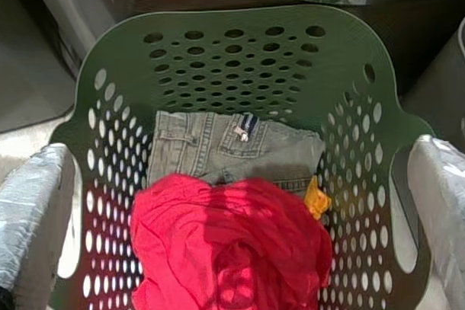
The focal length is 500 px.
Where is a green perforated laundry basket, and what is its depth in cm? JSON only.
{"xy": [237, 41], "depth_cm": 51.5}
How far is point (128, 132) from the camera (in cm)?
59.4
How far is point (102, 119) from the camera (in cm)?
51.2
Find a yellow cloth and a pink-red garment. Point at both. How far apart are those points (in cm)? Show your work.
Yellow cloth: pixel (318, 201), depth ≈ 61.8 cm
Pink-red garment: pixel (231, 267), depth ≈ 54.1 cm
Offset in the image plane ≈ 13.1 cm
Depth offset = 61.8 - 54.1 = 7.7 cm
Total distance = √(offset in the image plane² + depth offset²) = √(13.1² + 7.7²) = 15.2 cm
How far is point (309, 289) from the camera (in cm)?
60.4
